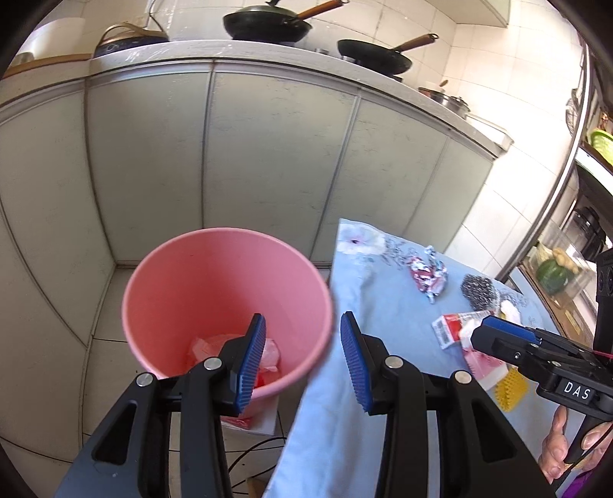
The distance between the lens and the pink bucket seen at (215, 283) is 343 mm.
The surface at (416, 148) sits 685 mm from the camera.
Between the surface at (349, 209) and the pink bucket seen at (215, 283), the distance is 591 mm.
